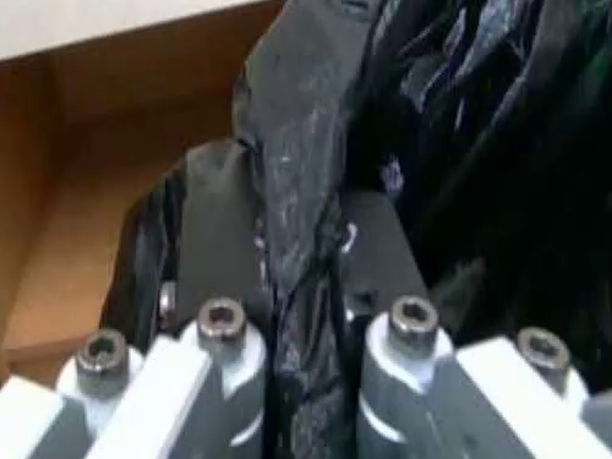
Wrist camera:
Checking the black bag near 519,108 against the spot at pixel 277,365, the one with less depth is the spot at pixel 277,365.
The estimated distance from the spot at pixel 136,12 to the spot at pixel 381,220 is 30.3 centimeters.
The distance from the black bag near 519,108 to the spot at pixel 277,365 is 10.3 centimeters.
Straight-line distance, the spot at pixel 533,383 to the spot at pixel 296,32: 7.6 centimeters.
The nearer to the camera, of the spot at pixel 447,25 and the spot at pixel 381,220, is the spot at pixel 381,220.
